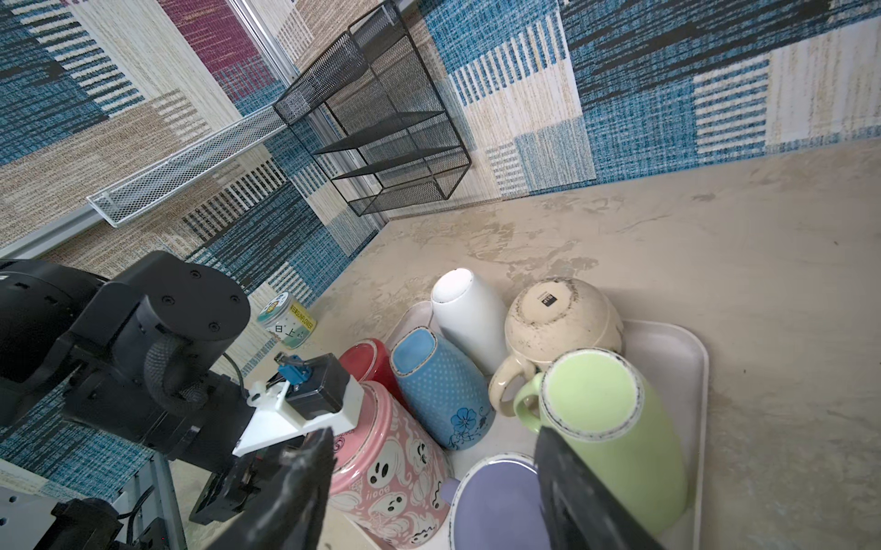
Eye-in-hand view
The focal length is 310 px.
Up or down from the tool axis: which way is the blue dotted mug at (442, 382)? down
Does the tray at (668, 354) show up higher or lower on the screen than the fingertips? higher
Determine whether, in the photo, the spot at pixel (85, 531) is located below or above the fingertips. below
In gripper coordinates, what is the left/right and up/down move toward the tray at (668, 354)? 21 cm to the right and 10 cm down
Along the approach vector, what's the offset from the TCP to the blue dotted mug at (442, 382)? 15 cm
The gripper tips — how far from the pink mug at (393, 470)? 17 cm
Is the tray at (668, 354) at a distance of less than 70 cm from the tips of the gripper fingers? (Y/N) Y
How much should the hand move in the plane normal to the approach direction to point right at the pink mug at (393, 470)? 3 cm to the left and 15 cm down
